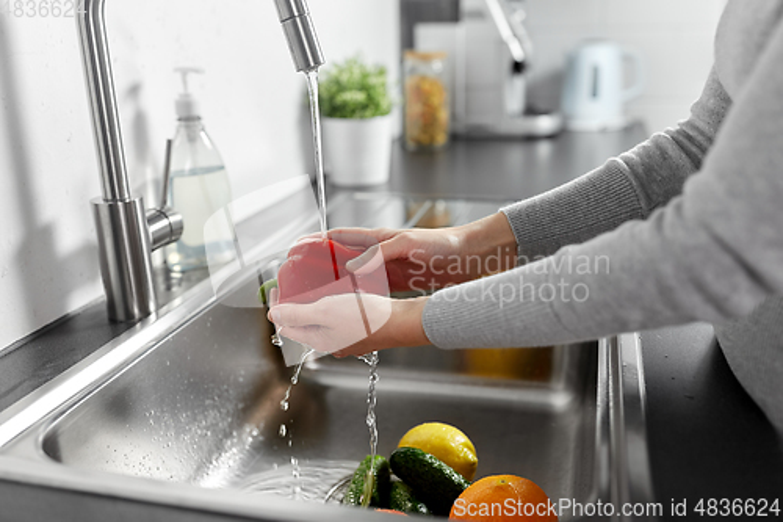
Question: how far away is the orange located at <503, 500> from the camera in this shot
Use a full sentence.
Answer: Measured from the camera, the orange located at <503, 500> is 87.1 centimetres away.

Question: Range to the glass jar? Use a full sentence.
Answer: The glass jar sits 187.0 centimetres from the camera.

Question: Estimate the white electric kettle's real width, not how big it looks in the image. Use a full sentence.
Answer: The physical width of the white electric kettle comes out to 17.8 centimetres.

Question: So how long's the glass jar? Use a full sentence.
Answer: Along its longest axis, the glass jar measures 17.0 centimetres.

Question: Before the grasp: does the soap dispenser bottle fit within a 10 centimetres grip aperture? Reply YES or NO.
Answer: YES

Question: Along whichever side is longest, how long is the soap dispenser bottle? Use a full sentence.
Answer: The estimated length of the soap dispenser bottle is 21.1 centimetres.

